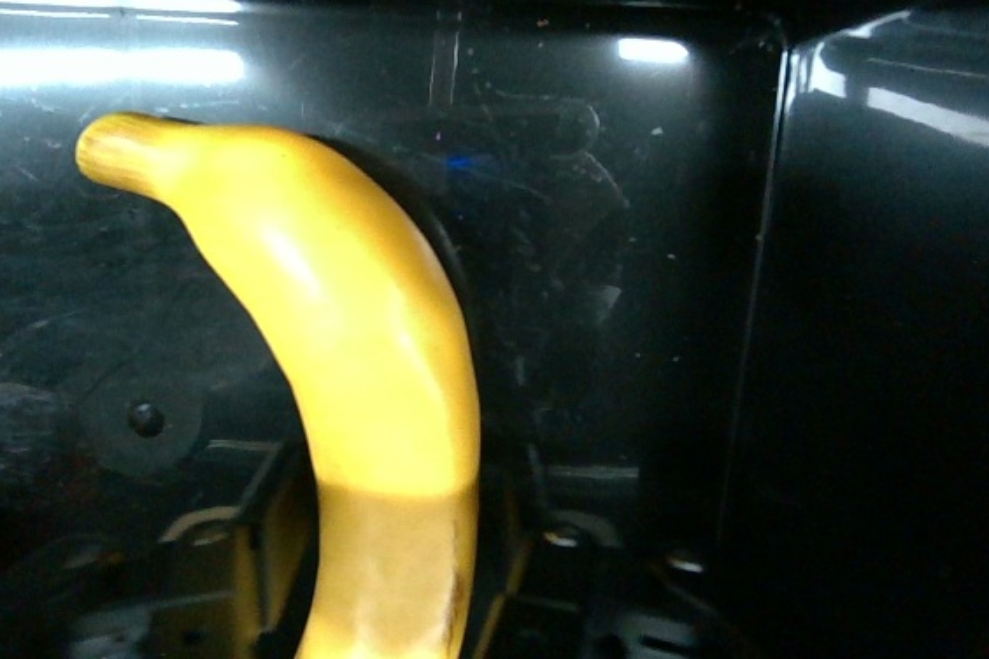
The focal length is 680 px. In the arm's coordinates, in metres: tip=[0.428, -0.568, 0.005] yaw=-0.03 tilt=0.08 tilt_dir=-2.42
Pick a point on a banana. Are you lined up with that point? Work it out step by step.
Banana: at (351, 326)
Where the gripper would land: (403, 502)
Error right in the image ≈ -0.005 m
Error up in the image ≈ 0.052 m
Image right, in the arm's axes = (cos(yaw), sin(yaw)) = (cos(-0.03), sin(-0.03)) = (1.000, -0.030)
Image up, in the arm's axes = (-sin(yaw), cos(yaw)) = (0.030, 1.000)
Move = error right × image right + error up × image up = -0.005 × (1.000, -0.030) + 0.052 × (0.030, 1.000) = (-0.003, 0.052) m
Goal = tip + move = (0.428, -0.568) + (-0.003, 0.052) = (0.425, -0.516) m
Length of the move = √((-0.003)² + 0.052²) = 0.052 m
Lined up (within 0.02 m)? 0.052 ≥ 0.02, so no
